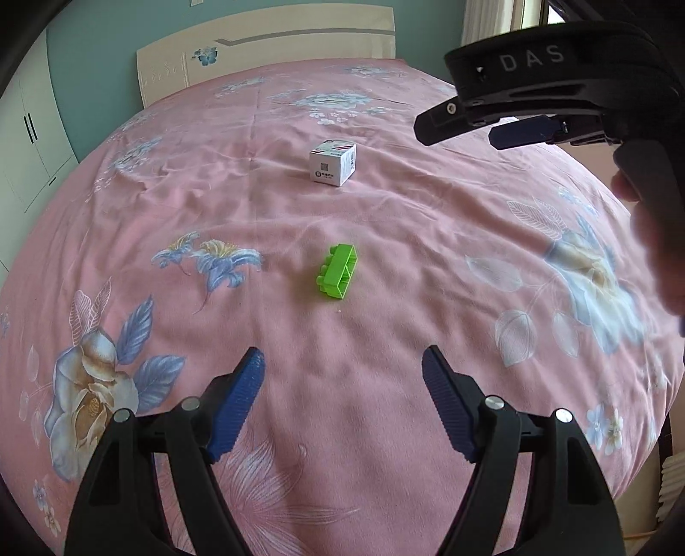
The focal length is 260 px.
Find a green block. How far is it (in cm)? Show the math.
Position in the image: (334, 276)
Edges: (327, 294), (346, 244)
Size in the image = √((346 − 327)² + (294 − 244)²) = 53 px
True size ≈ 4.8 cm
Depth = focal length × true size / size in the image = 260 × 4.8 / 53 = 23.5 cm
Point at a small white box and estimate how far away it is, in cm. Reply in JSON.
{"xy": [334, 159], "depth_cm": 29.5}
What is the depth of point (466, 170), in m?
0.357
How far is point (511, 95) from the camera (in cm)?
6.1
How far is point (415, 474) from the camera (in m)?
0.135
